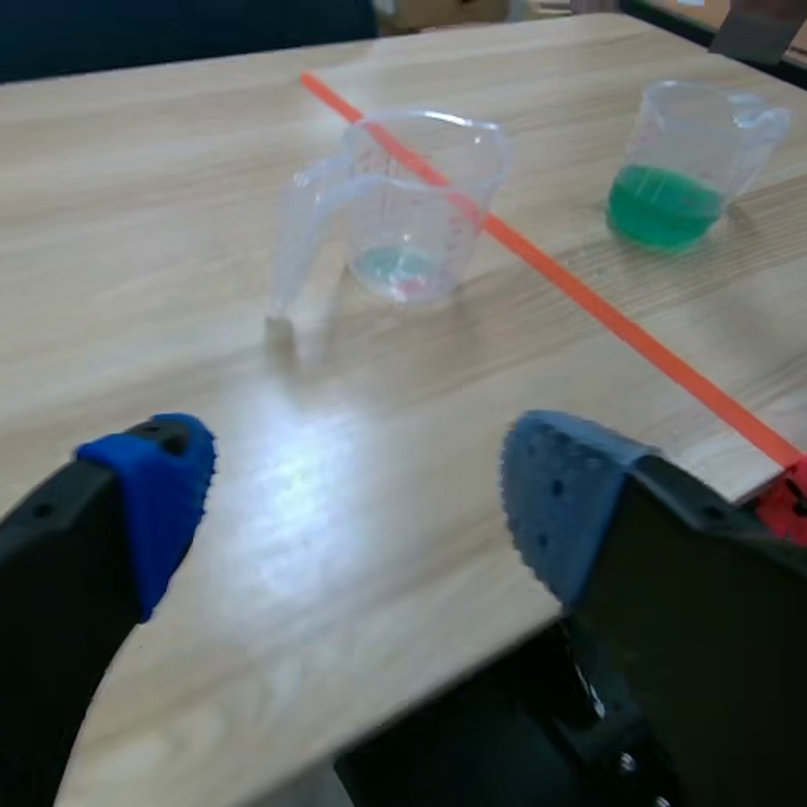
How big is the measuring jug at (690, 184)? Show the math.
Real size ~ 11.6 cm
Endpoints: (669, 248), (722, 92)
Apparent size = sqrt((722 - 669)**2 + (248 - 92)**2) = 165 px
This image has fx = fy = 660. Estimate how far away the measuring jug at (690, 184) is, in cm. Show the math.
Depth = focal length * real size / apparent size = 660 * 11.6 / 165 = 46.4 cm
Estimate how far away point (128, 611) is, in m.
0.11
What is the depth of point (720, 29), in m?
0.82
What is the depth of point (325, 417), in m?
0.34
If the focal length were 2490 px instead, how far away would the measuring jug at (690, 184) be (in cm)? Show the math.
Depth = focal length * real size / apparent size = 2490 * 11.6 / 165 = 175.1 cm
